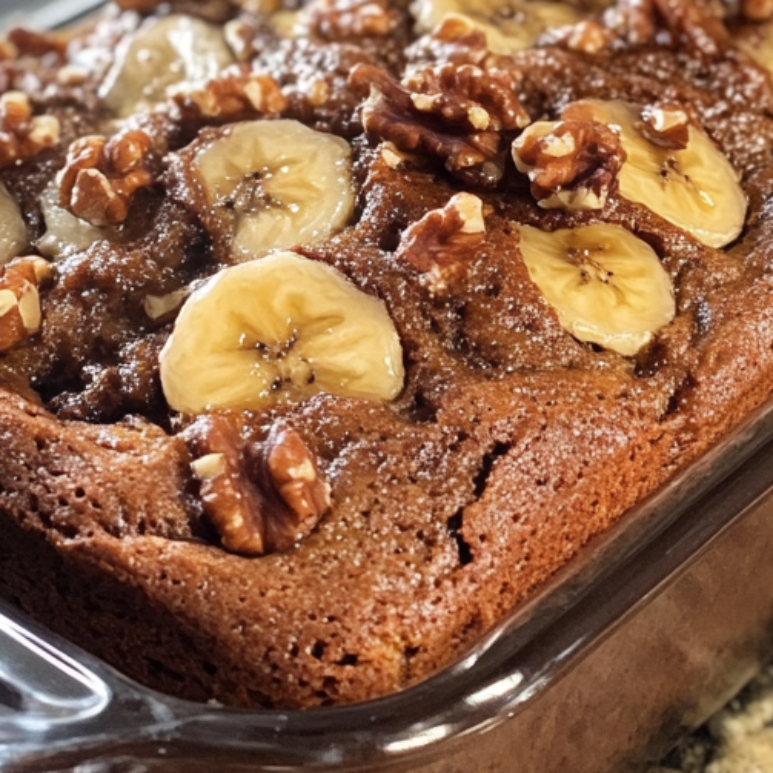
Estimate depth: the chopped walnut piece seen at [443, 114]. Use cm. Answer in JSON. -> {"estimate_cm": 39.8}
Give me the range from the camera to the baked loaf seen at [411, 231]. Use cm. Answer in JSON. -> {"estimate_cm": 38.1}
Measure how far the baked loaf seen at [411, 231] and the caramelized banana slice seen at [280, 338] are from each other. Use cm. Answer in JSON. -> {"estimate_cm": 2.4}
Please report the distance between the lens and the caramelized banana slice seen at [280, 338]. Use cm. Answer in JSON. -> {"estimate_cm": 37.0}
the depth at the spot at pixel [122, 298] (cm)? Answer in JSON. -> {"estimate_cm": 38.2}
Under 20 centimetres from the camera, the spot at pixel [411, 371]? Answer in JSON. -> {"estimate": false}
